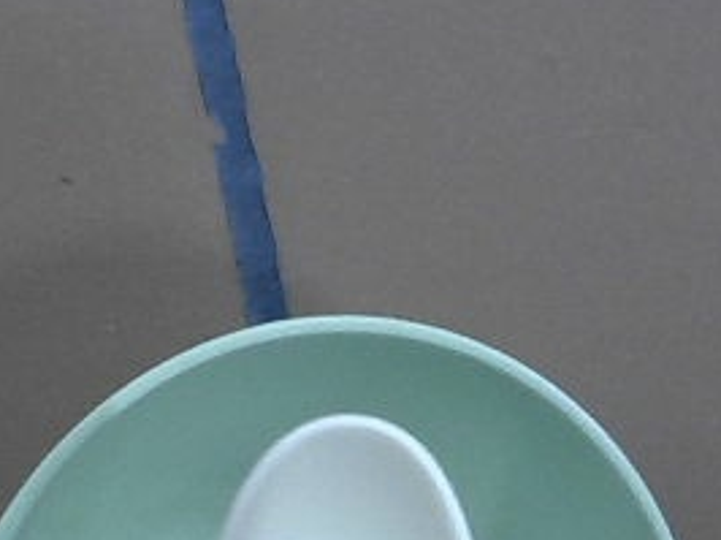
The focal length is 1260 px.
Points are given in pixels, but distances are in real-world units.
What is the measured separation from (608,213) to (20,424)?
0.465ft

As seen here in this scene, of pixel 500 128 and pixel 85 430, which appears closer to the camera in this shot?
pixel 85 430

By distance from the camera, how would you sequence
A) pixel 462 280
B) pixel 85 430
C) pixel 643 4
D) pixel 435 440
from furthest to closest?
pixel 643 4 > pixel 462 280 > pixel 435 440 > pixel 85 430

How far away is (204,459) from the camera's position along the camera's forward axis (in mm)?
241

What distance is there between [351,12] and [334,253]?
0.054m

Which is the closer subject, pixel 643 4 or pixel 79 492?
pixel 79 492

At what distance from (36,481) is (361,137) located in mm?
116

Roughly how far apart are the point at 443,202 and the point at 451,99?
0.024 metres

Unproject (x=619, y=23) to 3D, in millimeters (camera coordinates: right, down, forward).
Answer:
(60, -58, 304)

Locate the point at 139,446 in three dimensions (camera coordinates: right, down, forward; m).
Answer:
(-0.039, 0.031, 0.221)

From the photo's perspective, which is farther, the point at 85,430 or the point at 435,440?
the point at 435,440

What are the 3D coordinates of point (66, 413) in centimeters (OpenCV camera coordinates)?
(-6.1, 3.0, 25.6)

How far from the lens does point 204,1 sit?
273 millimetres

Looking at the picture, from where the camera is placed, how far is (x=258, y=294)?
271 millimetres

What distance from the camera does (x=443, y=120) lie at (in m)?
0.288

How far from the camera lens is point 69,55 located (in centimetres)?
26.3

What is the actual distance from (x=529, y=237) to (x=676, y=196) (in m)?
0.039

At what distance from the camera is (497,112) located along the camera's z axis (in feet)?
0.958

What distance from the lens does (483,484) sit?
0.830 ft

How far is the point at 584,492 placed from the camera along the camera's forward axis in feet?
0.793

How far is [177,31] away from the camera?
271 mm

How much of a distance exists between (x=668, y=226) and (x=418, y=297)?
0.064m

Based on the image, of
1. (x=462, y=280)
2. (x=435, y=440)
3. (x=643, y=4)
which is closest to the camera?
(x=435, y=440)
